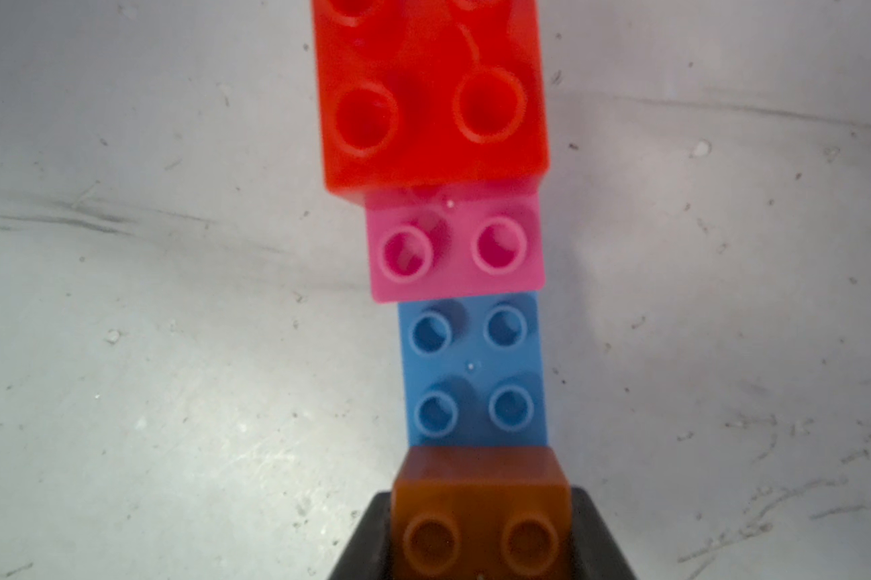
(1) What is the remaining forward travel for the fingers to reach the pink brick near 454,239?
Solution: about 0.008 m
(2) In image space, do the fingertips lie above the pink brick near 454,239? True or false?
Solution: false
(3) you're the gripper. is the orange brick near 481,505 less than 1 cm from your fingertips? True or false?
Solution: false
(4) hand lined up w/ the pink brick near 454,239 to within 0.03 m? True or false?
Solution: false
